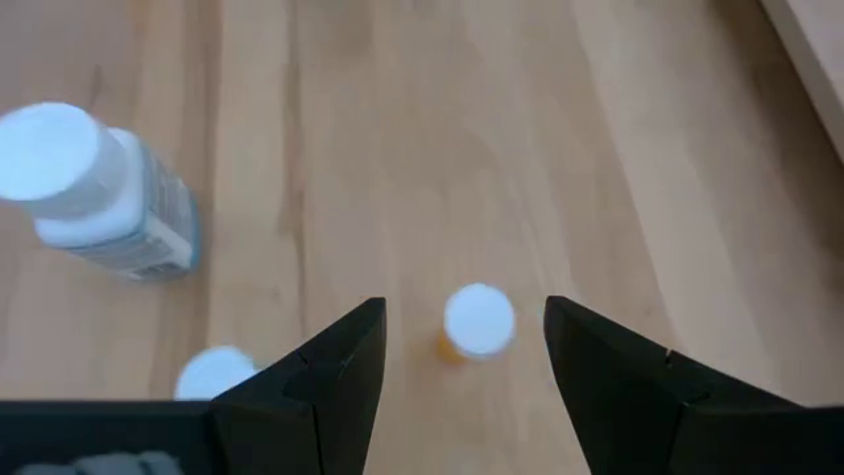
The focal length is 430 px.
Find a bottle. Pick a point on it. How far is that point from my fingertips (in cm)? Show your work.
Where the fingertips would meet: pixel (464, 311), depth ≈ 10.9 cm
Bottle: pixel (110, 205), depth ≈ 15.7 cm
Ahead = object depth − fingertip depth = 15.7 − 10.9 = 4.8 cm
Right of the fingertips ≈ -12.7 cm
Down from the fingertips ≈ -3.1 cm
Straight-line distance = √(ahead² + right² + down²) = √(4.8² + (-12.7)² + (-3.1)²) = 13.9 cm
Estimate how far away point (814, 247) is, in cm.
24.3
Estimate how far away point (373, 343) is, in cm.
8.8
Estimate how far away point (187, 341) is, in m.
0.204
